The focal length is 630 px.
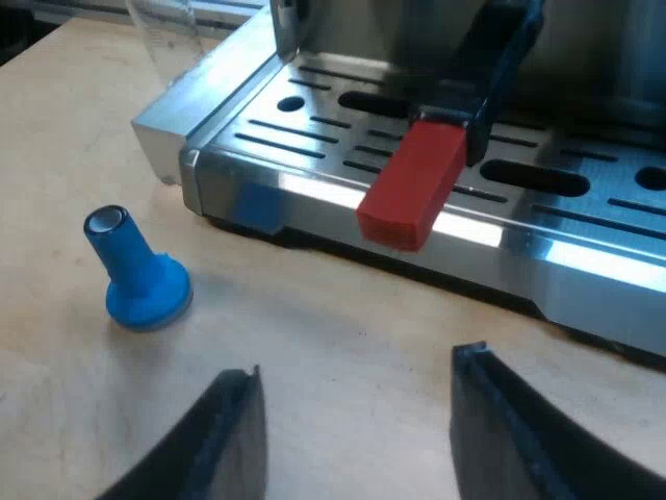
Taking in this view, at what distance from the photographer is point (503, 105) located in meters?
0.380

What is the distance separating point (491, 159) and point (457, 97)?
0.443ft

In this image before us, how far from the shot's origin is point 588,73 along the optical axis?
36.2cm

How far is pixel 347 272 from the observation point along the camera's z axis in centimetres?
38.5

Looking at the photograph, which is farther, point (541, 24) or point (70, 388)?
point (70, 388)

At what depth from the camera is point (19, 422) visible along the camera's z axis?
348 mm

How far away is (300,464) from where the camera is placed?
1.004ft

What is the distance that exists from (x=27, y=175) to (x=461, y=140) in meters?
0.410

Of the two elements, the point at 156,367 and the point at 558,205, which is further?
the point at 156,367

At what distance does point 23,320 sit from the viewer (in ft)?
1.308

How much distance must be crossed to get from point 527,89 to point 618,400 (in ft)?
0.618

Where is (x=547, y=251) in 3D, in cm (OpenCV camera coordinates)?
(9.7, -0.5, 30.1)

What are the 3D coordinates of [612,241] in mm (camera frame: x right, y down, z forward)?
(125, -9, 296)

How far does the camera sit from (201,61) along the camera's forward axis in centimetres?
48.0

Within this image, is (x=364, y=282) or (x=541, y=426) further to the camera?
(x=364, y=282)

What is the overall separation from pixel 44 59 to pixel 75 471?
465 millimetres

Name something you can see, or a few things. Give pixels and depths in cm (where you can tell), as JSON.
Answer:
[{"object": "slotted metal drip tray", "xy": [312, 135], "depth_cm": 39.0}, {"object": "blue tamper", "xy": [135, 276], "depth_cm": 36.0}, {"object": "clear measuring glass", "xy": [161, 42]}]

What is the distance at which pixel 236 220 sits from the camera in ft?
1.313
